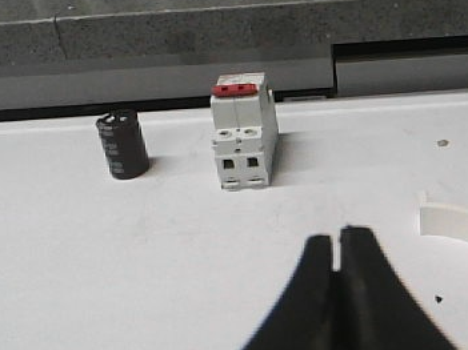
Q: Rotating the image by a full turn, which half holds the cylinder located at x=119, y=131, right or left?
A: Left
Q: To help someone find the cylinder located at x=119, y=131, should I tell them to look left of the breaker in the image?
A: Yes
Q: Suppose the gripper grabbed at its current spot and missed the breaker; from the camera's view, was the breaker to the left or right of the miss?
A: Left
